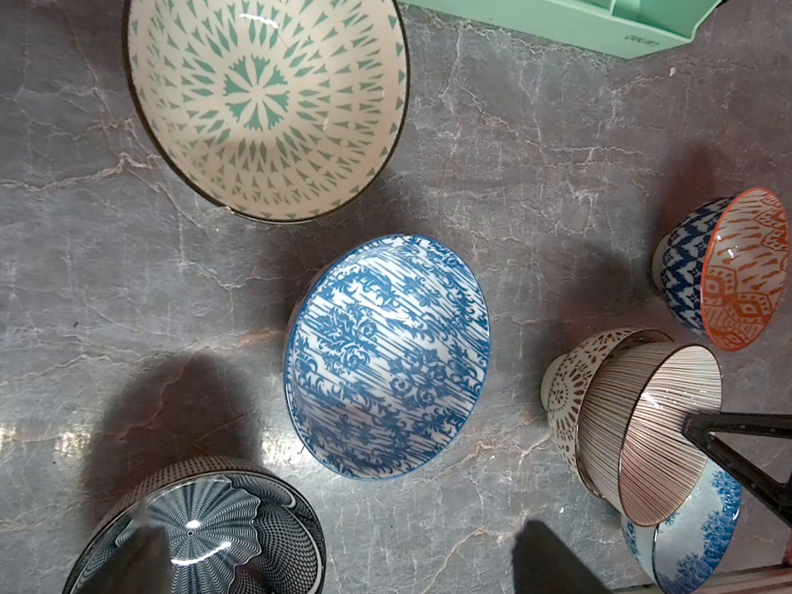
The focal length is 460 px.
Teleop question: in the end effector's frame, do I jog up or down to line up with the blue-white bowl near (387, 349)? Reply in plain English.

The gripper should go down.

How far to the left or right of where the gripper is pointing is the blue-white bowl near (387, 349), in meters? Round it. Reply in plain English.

Estimate: 0.03 m right.

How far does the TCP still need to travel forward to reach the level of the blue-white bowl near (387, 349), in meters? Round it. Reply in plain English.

0.17 m forward.

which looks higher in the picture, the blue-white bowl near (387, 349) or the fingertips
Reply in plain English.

In the picture, the blue-white bowl near (387, 349) appears higher than the fingertips.

